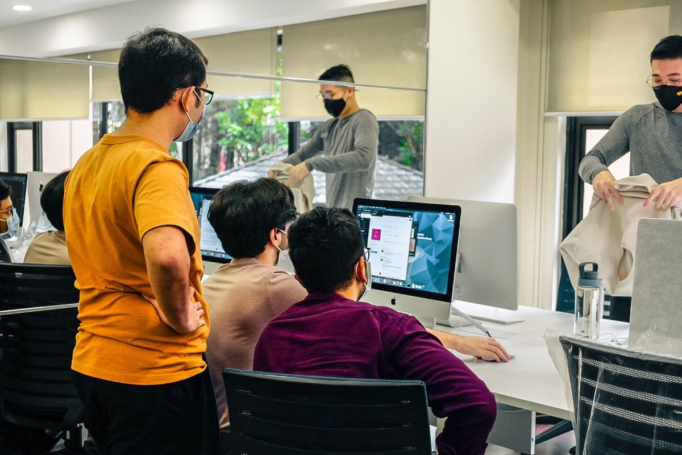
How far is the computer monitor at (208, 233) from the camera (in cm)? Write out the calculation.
Opposite edges: (204, 187), (216, 262)
Actual span ≈ 33.7 cm
Span in pixels = √((216 − 204)² + (262 − 187)²) = 76 px
Focal length ≈ 700 px
Distance from the camera = focal length × actual span / span in pixels = 700 × 33.7 / 76 = 310.4 cm
